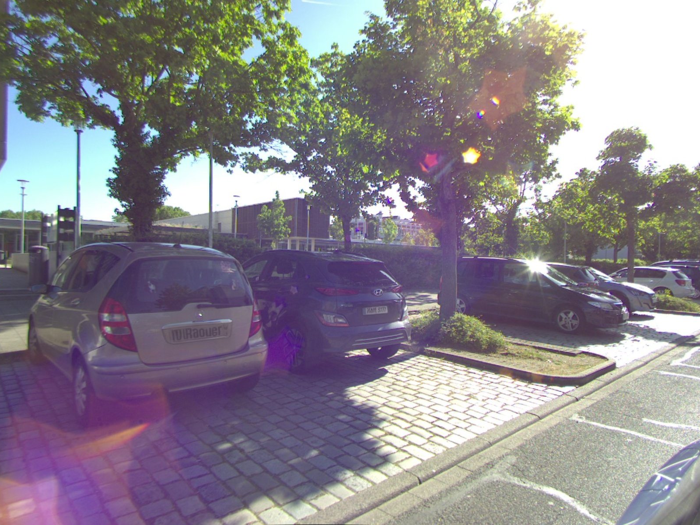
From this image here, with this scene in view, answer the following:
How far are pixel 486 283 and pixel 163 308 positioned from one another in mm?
8853

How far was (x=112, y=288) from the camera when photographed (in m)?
3.57

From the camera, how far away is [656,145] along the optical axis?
15.7m

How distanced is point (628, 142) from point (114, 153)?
17.0m

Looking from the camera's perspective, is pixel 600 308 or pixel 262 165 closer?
pixel 600 308

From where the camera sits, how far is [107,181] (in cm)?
1198

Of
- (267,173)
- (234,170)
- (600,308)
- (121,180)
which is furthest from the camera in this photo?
(267,173)

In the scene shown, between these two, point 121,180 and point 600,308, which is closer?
point 600,308

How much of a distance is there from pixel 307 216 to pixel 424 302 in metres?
41.3

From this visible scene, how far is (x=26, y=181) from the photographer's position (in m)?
23.0

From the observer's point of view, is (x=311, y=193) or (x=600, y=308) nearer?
(x=600, y=308)

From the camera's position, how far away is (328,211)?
19.1m

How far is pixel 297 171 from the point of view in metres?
18.0

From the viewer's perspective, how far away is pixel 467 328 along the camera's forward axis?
24.5 ft

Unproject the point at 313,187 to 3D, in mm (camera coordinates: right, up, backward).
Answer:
(-1495, 2911, -17377)

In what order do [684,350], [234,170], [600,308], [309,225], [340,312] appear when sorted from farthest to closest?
[309,225] → [234,170] → [600,308] → [684,350] → [340,312]

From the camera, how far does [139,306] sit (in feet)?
11.6

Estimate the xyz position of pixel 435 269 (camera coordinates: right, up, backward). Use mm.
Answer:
(3798, -289, -19887)

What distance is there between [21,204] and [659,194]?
96.3ft

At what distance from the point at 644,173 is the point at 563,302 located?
7435 mm

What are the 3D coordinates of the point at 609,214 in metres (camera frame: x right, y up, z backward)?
(9.45, 1.71, -16.60)

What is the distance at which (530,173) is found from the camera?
31114 millimetres

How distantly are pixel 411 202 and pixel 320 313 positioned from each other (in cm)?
1911
